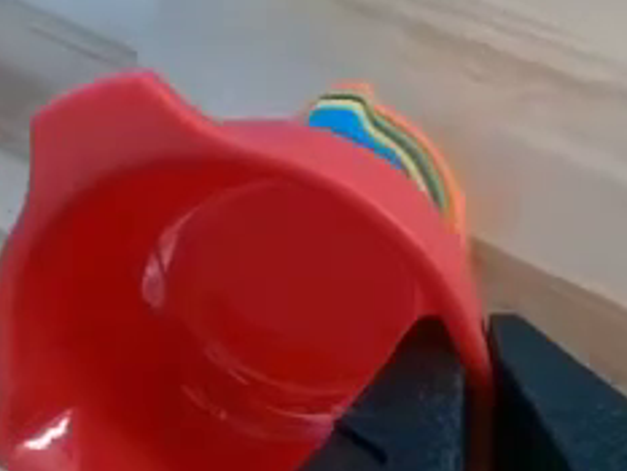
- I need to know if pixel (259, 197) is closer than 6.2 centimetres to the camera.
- No.
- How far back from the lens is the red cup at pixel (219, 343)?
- 13.3 centimetres.
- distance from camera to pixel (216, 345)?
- 13.3 centimetres.
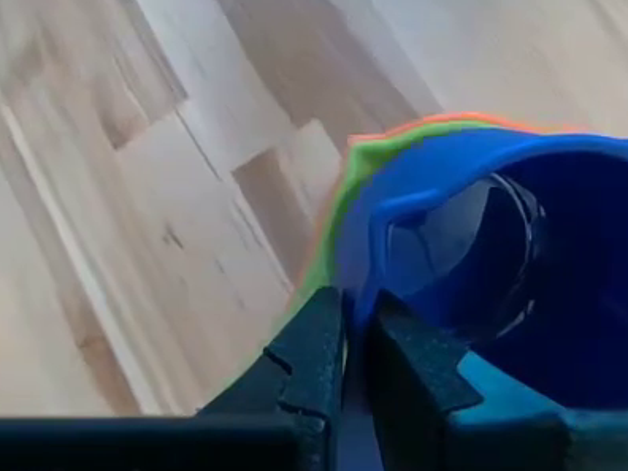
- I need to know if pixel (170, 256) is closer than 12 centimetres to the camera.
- No.
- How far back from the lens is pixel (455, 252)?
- 14.2 centimetres.
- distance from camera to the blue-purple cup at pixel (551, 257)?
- 13.8 centimetres.
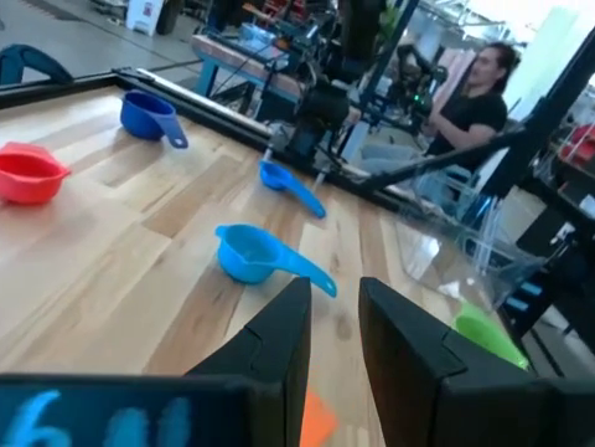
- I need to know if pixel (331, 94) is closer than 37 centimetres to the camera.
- No.
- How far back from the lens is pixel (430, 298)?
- 54.6 centimetres.
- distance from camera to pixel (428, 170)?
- 75.2 centimetres.
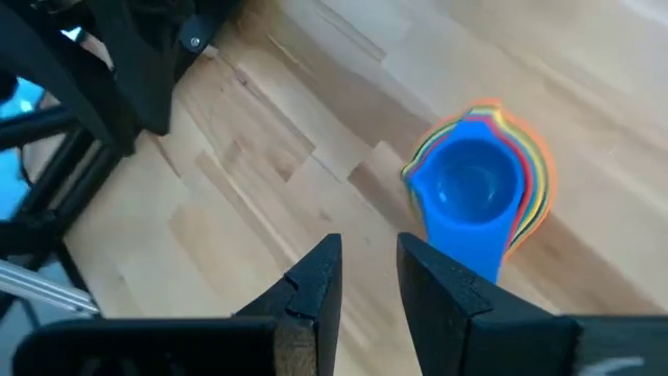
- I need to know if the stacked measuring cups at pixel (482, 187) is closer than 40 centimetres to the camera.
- Yes.
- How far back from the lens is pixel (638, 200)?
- 21.7 centimetres.
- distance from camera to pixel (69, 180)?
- 40.7 centimetres.
